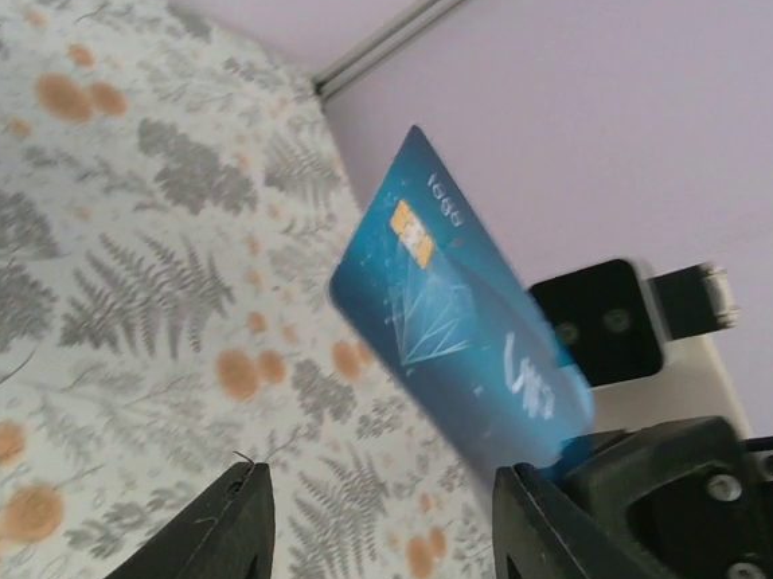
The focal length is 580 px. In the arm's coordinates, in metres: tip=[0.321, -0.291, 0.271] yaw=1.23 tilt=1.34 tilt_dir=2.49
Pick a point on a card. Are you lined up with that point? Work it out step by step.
Card: pixel (461, 328)
Going straight down, the gripper lands: left of the picture
Offset right in the picture ≈ 0.002 m
Offset up in the picture ≈ 0.027 m
Picture right, in the arm's axes = (cos(yaw), sin(yaw)) = (cos(1.23), sin(1.23)) = (0.334, 0.942)
Picture up, in the arm's axes = (-sin(yaw), cos(yaw)) = (-0.942, 0.334)
Move = offset right × picture right + offset up × picture up = 0.002 × (0.334, 0.942) + 0.027 × (-0.942, 0.334) = (-0.025, 0.011) m
Target = tip + move = (0.321, -0.291) + (-0.025, 0.011) = (0.296, -0.280) m
Distance to move = √((-0.025)² + 0.011²) = 0.027 m
Lined up (within 0.02 m)? 0.027 ≥ 0.02, so no
